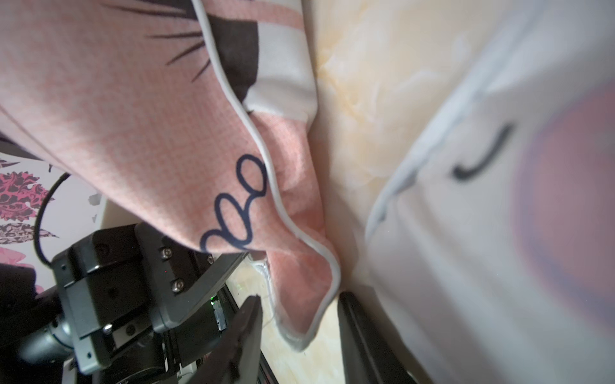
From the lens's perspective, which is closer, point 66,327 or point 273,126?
point 273,126

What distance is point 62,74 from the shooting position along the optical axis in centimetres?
5.3

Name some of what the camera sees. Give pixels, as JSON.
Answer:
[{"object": "grey case", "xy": [499, 233]}]

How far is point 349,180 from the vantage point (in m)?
0.088

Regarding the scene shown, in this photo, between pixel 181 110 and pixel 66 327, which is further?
pixel 66 327

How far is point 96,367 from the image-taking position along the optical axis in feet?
0.393

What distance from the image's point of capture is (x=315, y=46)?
8.7 centimetres

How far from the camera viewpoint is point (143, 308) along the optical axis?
14.1cm

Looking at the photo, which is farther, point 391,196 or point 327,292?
point 327,292

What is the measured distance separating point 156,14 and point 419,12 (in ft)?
0.246

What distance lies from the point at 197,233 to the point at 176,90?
45 millimetres

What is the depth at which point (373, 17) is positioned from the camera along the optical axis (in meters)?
0.065

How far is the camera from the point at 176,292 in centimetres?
14.0

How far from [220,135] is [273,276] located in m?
0.061

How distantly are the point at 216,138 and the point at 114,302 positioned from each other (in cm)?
12.5

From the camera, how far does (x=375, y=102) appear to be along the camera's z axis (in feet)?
0.229

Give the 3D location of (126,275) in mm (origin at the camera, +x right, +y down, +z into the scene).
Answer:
(-113, 52, 138)

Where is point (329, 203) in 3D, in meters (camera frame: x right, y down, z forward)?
(0.012, 0.006, 0.100)
